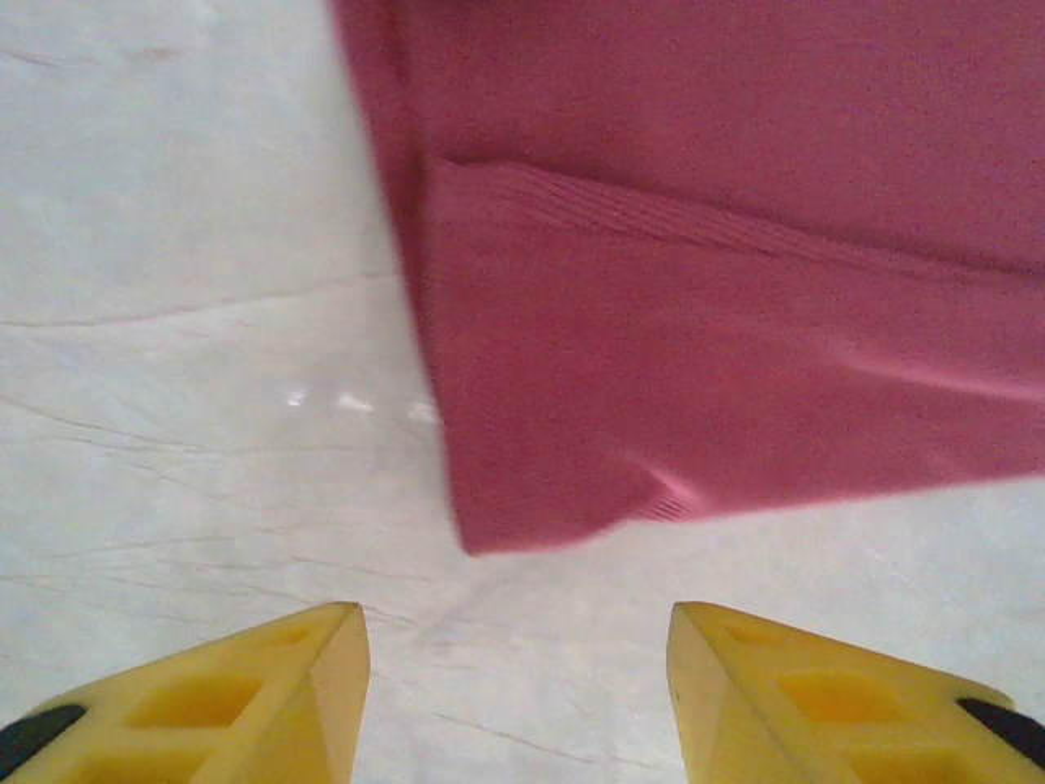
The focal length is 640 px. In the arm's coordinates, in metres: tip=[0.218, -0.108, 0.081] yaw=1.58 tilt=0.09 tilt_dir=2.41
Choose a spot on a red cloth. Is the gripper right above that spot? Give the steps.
Red cloth: at (724, 244)
Going straight down, the gripper lands at: (500, 449)
Error right in the picture ≈ 0.049 m
Error up in the picture ≈ 0.046 m
Picture right, in the arm's axes = (cos(yaw), sin(yaw)) = (cos(1.58), sin(1.58)) = (-0.009, 1.000)
Picture up, in the arm's axes = (-sin(yaw), cos(yaw)) = (-1.000, -0.009)
Move = error right × picture right + error up × picture up = 0.049 × (-0.009, 1.000) + 0.046 × (-1.000, -0.009) = (-0.046, 0.049) m
Target = tip + move = (0.218, -0.108) + (-0.046, 0.049) = (0.172, -0.059) m
Length of the move = √((-0.046)² + 0.049²) = 0.067 m
Lined up (within 0.02 m)? 0.067 ≥ 0.02, so no
